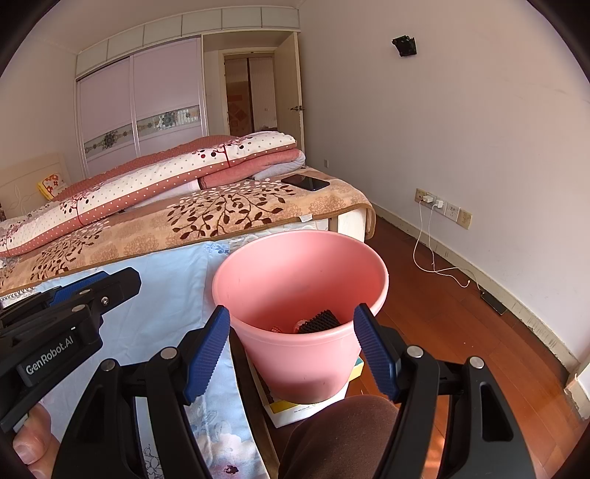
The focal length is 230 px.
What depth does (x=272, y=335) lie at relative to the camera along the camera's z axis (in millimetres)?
197

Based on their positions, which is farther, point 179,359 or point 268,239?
point 268,239

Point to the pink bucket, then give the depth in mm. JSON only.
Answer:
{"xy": [300, 294], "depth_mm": 423}

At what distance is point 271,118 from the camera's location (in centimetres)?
322.3

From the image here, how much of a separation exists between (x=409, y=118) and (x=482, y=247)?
868 millimetres

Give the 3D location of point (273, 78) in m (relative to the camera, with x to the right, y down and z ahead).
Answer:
(-0.307, -2.753, 2.863)

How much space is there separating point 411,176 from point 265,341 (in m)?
1.417

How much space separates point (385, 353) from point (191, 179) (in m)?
0.755

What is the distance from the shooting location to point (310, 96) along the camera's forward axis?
2126mm

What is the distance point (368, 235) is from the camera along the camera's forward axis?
66.4 cm

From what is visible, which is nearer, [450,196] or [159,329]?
[159,329]

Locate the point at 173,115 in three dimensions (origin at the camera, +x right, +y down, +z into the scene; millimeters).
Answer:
(-1364, -1551, 2002)

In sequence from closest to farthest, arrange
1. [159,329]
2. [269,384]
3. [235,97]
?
[159,329] → [269,384] → [235,97]

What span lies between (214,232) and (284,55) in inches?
119.70

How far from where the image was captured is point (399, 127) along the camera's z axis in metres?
1.204

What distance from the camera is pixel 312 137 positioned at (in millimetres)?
2392

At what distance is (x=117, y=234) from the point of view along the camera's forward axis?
50.2 centimetres

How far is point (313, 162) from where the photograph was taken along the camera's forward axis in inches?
99.96
